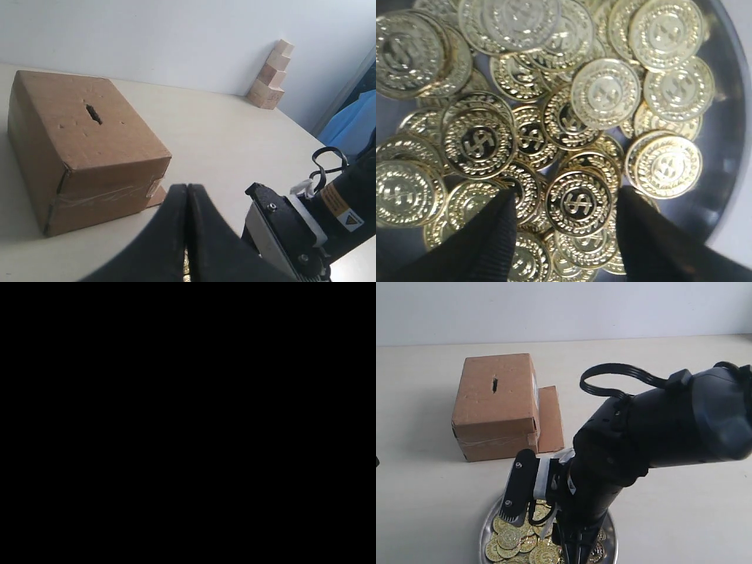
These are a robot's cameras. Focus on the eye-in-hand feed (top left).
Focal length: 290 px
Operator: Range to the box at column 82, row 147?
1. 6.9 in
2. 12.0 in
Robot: 2. 12.0 in
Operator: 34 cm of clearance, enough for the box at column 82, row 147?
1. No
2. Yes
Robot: 2. Yes
